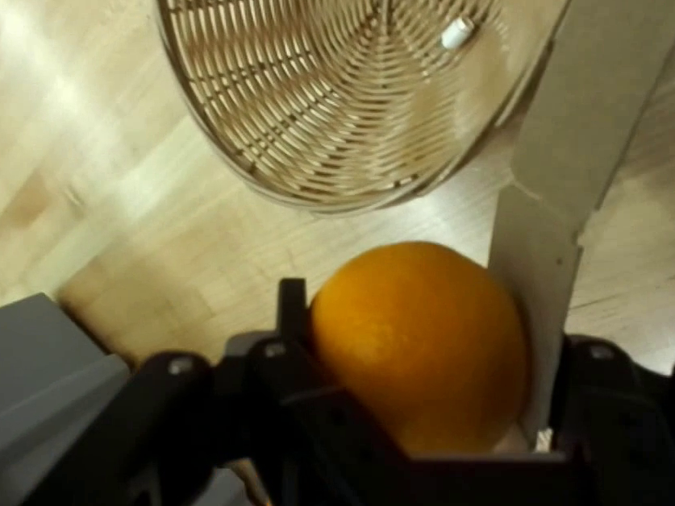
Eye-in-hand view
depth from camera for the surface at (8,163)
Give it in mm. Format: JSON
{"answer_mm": 432}
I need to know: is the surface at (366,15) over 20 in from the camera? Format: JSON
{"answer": false}
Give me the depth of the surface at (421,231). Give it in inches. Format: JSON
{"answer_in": 10.9}
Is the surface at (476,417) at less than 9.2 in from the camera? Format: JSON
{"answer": true}
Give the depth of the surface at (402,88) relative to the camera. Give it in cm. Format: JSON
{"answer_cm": 24.6}
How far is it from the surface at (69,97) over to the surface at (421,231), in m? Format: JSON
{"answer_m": 0.246}
